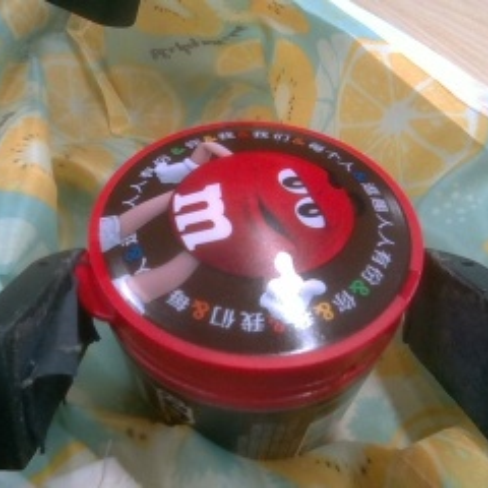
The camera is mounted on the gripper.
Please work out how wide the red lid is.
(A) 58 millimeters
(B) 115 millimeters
(A)
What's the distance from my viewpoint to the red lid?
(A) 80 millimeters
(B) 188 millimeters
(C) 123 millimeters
(A)
